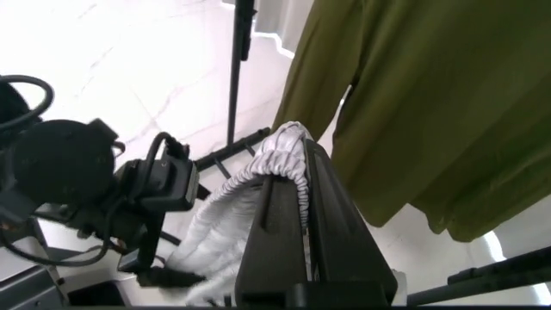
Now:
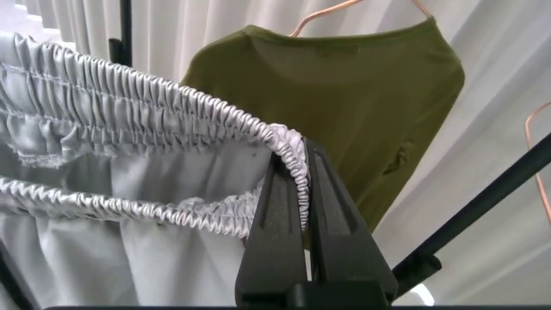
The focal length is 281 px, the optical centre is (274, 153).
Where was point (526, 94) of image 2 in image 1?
out of view
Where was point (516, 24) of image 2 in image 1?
out of view
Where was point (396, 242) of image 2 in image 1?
[525, 220]
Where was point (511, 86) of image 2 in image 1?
out of view
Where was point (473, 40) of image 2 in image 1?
out of view
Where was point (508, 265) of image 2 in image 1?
out of view
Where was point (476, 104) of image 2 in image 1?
out of view
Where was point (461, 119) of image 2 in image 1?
out of view
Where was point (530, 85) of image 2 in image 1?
out of view
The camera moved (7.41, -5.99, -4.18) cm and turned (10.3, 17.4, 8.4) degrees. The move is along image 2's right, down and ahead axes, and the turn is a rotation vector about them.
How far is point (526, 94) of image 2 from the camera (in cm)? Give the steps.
Match in image 1: out of view, so can't triangulate
Depth ≈ 74.1 cm
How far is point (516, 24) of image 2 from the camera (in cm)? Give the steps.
Match in image 1: out of view, so can't triangulate
Depth ≈ 68.8 cm
